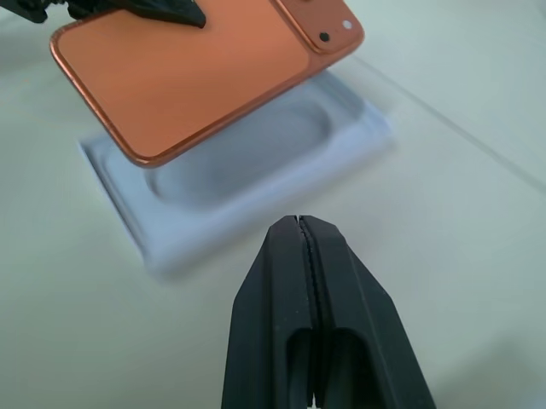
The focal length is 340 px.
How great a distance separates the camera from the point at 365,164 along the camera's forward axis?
22.5 cm

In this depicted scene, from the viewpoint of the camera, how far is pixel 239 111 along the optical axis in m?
0.184

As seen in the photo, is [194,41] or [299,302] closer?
[299,302]

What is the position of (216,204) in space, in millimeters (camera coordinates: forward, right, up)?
(210, -33, 0)

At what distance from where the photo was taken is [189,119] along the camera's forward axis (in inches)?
7.00

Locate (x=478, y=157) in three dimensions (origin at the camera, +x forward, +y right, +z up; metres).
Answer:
(0.233, 0.147, 0.033)

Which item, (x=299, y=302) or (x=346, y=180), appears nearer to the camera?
(x=299, y=302)

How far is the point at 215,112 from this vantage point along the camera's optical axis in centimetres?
18.1

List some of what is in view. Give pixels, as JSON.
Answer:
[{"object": "phone", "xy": [197, 77]}]

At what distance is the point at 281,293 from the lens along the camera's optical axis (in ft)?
0.211

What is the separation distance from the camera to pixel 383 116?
0.250m

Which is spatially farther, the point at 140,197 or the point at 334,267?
the point at 140,197

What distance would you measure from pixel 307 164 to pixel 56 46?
158 mm

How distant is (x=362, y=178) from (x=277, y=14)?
0.116 metres

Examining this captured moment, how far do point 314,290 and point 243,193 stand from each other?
5.93 inches

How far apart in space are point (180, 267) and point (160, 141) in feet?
0.236

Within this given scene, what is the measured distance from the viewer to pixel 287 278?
0.222 feet

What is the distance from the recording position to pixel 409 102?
260 millimetres
